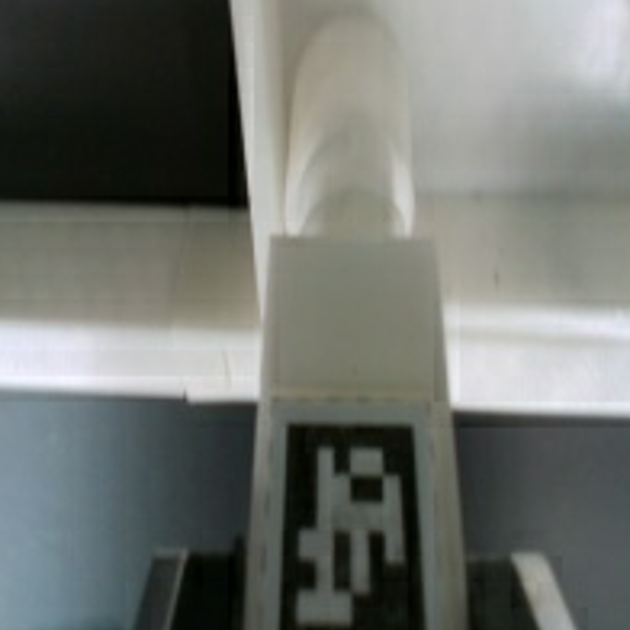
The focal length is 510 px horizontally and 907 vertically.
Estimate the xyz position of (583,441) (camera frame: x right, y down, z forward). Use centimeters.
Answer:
(11.9, 3.2, 22.7)

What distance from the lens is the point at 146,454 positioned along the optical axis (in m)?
0.256

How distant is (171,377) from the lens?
169 millimetres

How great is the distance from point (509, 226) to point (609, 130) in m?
0.031

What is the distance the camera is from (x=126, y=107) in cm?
16.0

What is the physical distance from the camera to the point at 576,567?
28.3cm

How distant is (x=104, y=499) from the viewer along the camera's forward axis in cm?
28.2

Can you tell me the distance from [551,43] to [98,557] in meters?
0.296

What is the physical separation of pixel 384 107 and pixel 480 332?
63mm

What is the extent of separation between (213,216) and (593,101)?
0.392 feet

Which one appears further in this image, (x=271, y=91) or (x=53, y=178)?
(x=53, y=178)

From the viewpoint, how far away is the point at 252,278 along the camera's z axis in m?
0.167

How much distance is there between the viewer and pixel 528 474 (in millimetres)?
242

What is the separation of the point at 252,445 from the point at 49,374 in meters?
0.098

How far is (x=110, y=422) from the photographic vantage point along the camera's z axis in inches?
9.63

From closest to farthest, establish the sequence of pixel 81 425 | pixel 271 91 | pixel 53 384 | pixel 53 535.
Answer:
pixel 271 91 → pixel 53 384 → pixel 81 425 → pixel 53 535

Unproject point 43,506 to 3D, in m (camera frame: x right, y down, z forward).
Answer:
(-0.155, 0.061, 0.289)

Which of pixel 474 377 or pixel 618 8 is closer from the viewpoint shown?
pixel 618 8

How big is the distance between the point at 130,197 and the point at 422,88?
10.1cm

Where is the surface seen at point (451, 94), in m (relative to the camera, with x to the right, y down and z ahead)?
(0.040, -0.036, 0.150)

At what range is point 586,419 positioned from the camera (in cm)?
21.9

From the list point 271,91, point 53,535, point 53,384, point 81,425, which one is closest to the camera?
point 271,91
